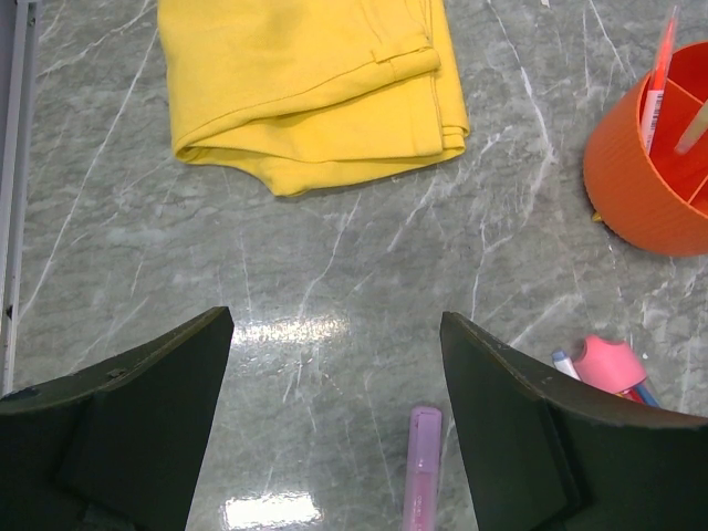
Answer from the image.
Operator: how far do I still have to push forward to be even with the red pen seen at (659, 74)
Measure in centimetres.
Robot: 22 centimetres
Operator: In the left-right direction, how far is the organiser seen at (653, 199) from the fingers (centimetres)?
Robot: 22 centimetres to the right
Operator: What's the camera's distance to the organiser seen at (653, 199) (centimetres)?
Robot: 30 centimetres
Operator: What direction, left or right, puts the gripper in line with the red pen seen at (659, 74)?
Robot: Right
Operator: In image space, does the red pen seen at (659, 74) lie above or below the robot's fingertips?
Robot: Above
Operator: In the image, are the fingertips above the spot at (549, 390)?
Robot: Yes
